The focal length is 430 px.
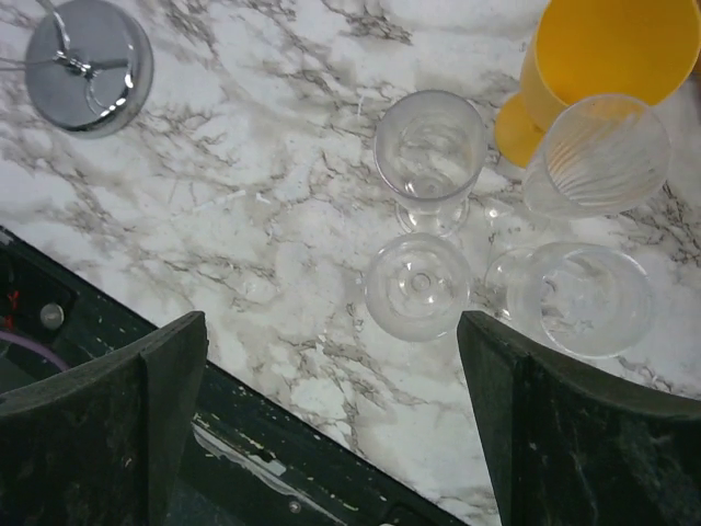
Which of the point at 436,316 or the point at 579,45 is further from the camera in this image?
the point at 436,316

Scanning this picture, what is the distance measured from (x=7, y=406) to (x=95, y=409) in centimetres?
1.4

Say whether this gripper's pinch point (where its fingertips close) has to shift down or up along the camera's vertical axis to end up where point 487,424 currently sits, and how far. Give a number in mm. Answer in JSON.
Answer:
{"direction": "down", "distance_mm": 26}

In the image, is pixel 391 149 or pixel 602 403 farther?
pixel 391 149

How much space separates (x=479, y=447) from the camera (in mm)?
400

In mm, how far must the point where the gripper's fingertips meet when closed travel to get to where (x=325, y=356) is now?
287

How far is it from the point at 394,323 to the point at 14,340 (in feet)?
1.425

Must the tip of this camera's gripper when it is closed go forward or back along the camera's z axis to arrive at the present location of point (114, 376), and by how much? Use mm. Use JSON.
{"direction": "back", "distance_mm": 59}

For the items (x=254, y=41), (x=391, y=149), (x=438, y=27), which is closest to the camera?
(x=391, y=149)

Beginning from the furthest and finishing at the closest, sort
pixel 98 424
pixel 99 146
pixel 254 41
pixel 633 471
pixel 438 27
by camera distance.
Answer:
pixel 99 146 → pixel 254 41 → pixel 438 27 → pixel 98 424 → pixel 633 471

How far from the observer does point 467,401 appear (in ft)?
1.319

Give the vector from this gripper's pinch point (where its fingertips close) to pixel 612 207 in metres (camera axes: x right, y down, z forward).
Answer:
(0.127, -0.045, 0.048)

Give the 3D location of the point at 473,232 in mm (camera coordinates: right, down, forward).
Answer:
(112, -30, 400)

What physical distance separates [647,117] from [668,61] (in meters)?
0.076

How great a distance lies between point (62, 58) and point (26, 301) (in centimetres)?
26.9

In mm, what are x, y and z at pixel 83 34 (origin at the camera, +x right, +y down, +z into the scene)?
(-286, -245, 454)

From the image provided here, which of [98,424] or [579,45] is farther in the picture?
[579,45]

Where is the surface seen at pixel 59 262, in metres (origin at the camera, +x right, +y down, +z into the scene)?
(-0.330, -0.003, 0.481)

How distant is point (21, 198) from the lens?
490 millimetres

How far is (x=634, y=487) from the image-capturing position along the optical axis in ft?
0.203

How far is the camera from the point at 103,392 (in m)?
0.085

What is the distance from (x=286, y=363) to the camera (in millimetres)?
434

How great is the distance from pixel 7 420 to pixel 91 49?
0.516 metres

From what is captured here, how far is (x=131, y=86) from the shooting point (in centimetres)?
44.9

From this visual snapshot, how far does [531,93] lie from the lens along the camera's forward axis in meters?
0.260

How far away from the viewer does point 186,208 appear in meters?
0.452

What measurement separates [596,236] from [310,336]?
281 millimetres
